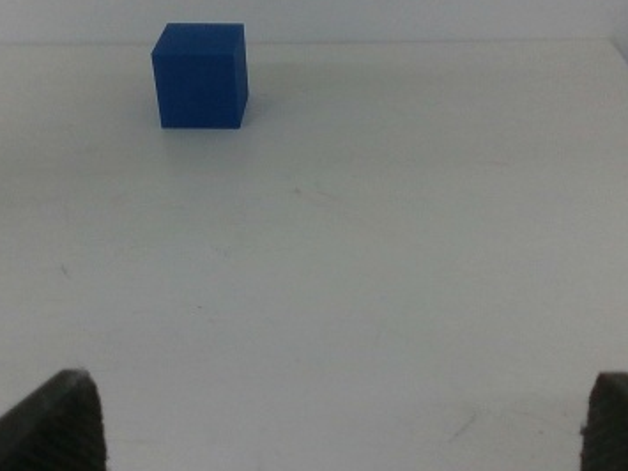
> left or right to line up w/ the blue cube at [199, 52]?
Looks like left.
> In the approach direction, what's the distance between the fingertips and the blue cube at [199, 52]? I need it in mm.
392 millimetres from the fingertips.
